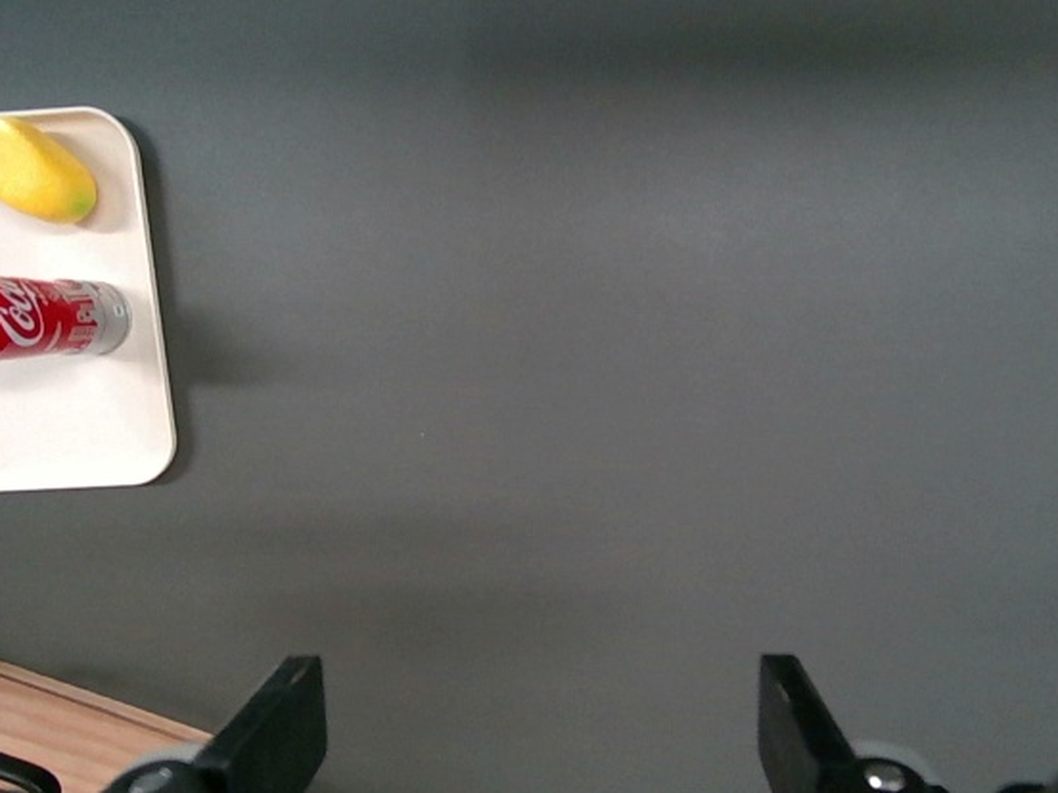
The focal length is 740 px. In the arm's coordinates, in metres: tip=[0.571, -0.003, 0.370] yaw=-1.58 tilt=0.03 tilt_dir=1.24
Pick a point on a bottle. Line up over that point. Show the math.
Bottle: at (10, 317)
Spot straight below the gripper: (583, 426)
Error right in the picture ≈ -0.322 m
Error up in the picture ≈ 0.083 m
Picture right, in the arm's axes = (cos(yaw), sin(yaw)) = (cos(-1.58), sin(-1.58)) = (-0.009, -1.000)
Picture up, in the arm's axes = (-sin(yaw), cos(yaw)) = (1.000, -0.009)
Move = error right × picture right + error up × picture up = -0.322 × (-0.009, -1.000) + 0.083 × (1.000, -0.009) = (0.086, 0.321) m
New position = tip + move = (0.571, -0.003) + (0.086, 0.321) = (0.657, 0.318) m
Distance to move = √(0.086² + 0.321²) = 0.332 m
Lined up before moving (within 0.02 m)? 0.332 ≥ 0.02, so no
